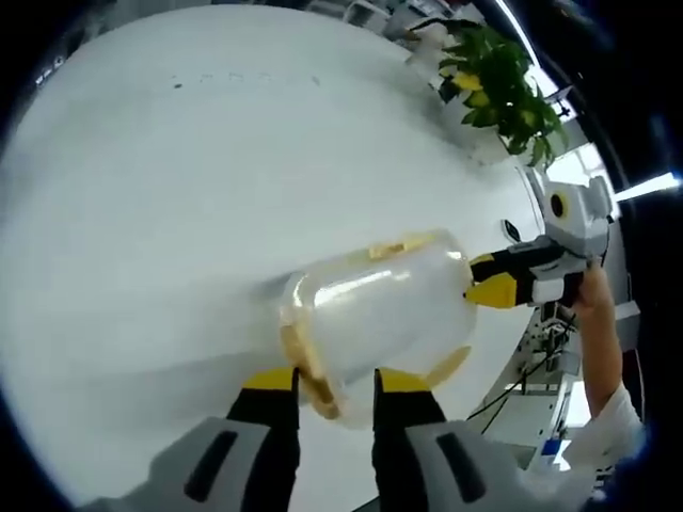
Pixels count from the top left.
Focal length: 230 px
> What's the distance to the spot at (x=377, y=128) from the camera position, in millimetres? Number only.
295
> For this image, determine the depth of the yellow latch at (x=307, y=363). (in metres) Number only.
0.105
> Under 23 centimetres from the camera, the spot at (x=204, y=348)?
yep
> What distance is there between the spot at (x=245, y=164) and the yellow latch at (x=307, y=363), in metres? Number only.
0.185
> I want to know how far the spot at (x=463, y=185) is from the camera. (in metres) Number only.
0.384
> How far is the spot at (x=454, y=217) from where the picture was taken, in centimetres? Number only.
33.2
